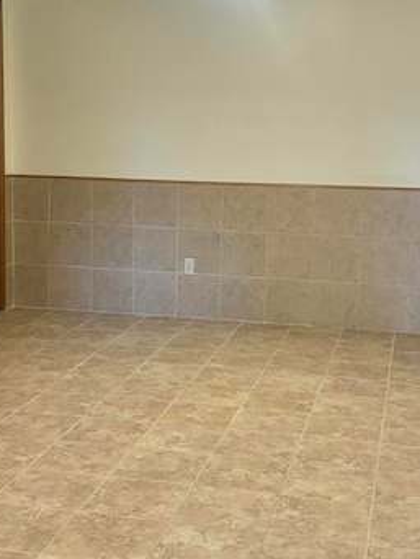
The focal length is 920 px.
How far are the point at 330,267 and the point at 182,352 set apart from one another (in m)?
1.23

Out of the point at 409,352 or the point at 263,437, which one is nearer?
the point at 263,437

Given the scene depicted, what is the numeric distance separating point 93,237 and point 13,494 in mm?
3113

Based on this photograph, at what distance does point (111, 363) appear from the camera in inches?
203

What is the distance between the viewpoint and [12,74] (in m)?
6.26

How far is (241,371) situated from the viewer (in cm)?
504

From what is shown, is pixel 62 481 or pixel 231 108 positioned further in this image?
pixel 231 108

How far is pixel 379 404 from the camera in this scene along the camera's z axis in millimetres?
4504

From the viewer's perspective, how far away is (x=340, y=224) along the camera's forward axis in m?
5.96

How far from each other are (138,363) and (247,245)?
135cm

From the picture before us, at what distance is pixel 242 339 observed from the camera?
18.8 ft

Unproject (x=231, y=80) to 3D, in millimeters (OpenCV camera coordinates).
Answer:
(140, -1308, 6005)

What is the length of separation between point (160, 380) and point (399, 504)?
1.79 meters

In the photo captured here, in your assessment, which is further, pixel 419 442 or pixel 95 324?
pixel 95 324

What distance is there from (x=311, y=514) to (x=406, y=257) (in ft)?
9.54

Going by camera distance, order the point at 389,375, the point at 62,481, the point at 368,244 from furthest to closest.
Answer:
the point at 368,244 → the point at 389,375 → the point at 62,481

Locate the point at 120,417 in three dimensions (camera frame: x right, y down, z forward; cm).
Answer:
(-41, 63, 425)

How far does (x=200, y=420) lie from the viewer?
4237 millimetres

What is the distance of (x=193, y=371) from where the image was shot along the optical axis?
5028 millimetres

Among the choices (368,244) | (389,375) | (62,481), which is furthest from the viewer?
(368,244)

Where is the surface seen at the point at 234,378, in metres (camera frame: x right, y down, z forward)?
(0.13, 0.52, 4.92)

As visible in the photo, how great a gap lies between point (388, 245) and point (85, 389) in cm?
229

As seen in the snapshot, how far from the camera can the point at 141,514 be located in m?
3.25
